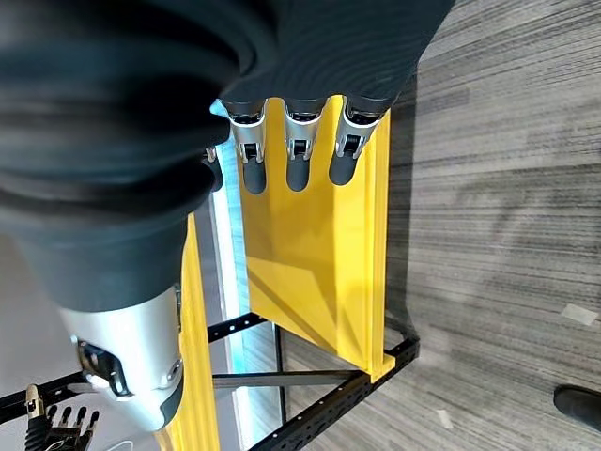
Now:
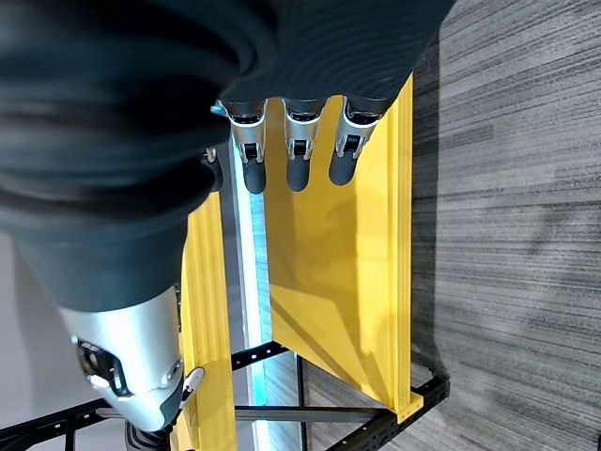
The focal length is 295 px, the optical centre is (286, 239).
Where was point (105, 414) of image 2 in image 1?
[78, 390]
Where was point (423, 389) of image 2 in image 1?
[394, 351]
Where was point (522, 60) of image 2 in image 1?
[500, 20]
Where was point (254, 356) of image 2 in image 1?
[232, 327]
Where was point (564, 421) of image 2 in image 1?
[524, 375]
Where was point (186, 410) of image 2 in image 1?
hidden
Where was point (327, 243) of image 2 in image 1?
[303, 213]
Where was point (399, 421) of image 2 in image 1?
[372, 381]
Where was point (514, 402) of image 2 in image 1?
[478, 360]
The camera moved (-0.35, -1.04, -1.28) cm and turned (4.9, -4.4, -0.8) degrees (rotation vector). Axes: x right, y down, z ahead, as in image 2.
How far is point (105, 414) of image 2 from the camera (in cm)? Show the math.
Match in image 1: (78, 390)
Lens distortion: small
Corrected for the turn = (78, 390) rotated by (-4.9, 4.4, 0.8) degrees = (99, 412)
Parallax in x = 99 - 105 = -6 px, too small to triangulate
Depth ~ 61.7 cm
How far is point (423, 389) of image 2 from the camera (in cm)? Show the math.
Match in image 1: (394, 351)
Lens distortion: small
Corrected for the turn = (394, 351) rotated by (-4.9, 4.4, 0.8) degrees = (423, 387)
Parallax in y = 387 - 389 = -2 px, too small to triangulate
Depth ~ 59.3 cm
